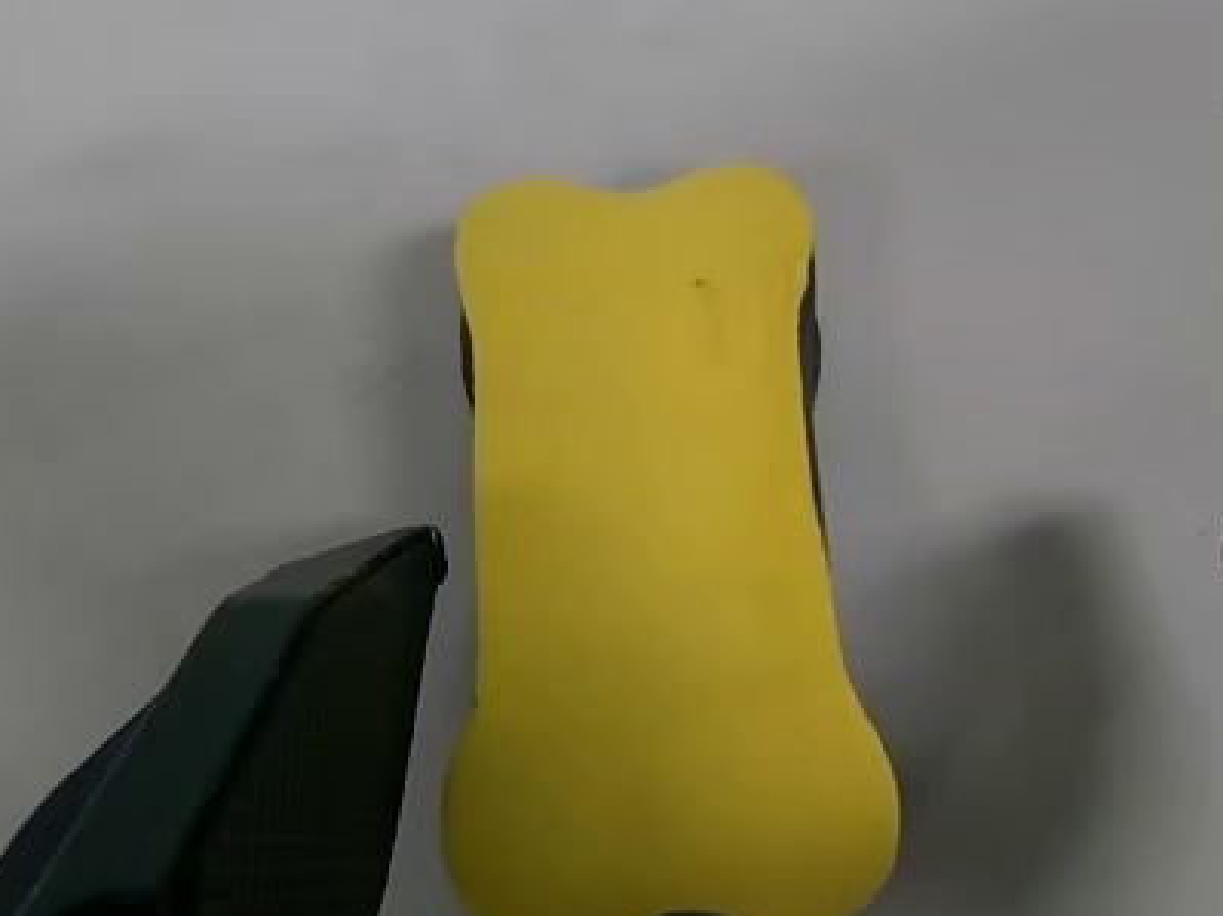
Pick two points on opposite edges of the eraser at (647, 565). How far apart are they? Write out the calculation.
Actual size ~ 6.1 cm
Edge pixels: (613, 191), (680, 914)
Size in pixels = sqrt((680 - 613)**2 + (914 - 191)**2) = 726 px
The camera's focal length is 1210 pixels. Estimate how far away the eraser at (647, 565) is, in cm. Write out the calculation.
Depth = focal length * actual size / size in pixels = 1210 * 6.1 / 726 = 10.2 cm
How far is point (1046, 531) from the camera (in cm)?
11.6
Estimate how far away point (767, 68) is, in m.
0.130
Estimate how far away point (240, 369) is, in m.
0.120
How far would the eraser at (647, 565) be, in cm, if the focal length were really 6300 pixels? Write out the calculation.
Depth = focal length * actual size / size in pixels = 6300 * 6.1 / 726 = 52.9 cm
